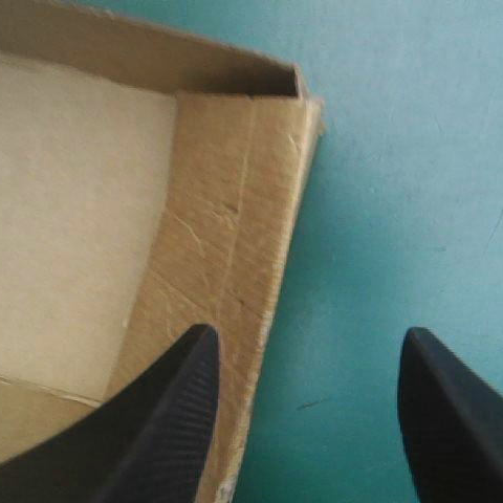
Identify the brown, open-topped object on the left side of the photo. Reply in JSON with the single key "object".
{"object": "cardboard box"}
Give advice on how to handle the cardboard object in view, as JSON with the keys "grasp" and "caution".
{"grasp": "pinch one of the upright walls, with a finger on each side of it", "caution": "grip gently, since cardboard can bend or crush"}
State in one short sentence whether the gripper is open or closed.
The gripper is open.
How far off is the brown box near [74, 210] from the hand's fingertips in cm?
19.9 cm.
